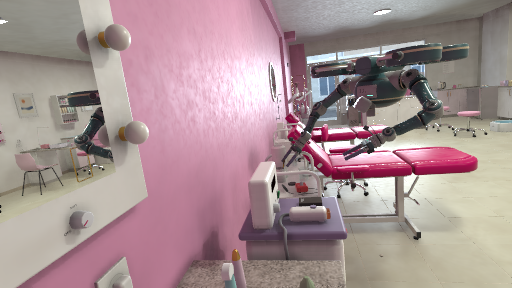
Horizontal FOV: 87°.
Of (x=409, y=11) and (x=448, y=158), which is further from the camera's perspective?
(x=409, y=11)

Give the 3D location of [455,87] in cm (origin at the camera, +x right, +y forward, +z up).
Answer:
(594.4, 805.1, 168.3)

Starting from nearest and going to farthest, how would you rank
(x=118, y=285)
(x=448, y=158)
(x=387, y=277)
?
(x=118, y=285)
(x=387, y=277)
(x=448, y=158)

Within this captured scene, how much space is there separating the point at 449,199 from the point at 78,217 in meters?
3.538

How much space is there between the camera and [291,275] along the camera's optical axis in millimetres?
775

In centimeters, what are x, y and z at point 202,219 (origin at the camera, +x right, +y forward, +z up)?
(-20.1, 101.3, -28.3)

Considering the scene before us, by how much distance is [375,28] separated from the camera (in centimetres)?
782.3

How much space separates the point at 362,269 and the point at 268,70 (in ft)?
9.220

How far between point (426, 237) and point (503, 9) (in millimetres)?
7722

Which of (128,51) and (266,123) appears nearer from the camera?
(128,51)

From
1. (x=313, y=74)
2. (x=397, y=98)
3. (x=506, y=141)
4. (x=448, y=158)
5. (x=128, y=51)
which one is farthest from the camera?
(x=506, y=141)

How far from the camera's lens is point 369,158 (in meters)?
2.492

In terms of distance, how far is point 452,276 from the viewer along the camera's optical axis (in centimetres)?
185.5

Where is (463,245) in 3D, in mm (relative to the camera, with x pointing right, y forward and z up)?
(1665, 2168, -814)

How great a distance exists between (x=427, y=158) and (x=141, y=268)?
2.399 metres

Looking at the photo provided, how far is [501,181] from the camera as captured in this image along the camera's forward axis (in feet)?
10.744

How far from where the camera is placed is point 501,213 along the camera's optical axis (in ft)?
8.429

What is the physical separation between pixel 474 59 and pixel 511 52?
4.857ft

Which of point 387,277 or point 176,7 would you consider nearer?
point 176,7

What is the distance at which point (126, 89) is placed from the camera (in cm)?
59.6

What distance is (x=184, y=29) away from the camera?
3.249 feet

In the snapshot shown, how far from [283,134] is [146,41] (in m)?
2.889

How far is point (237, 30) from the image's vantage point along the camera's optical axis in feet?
5.989
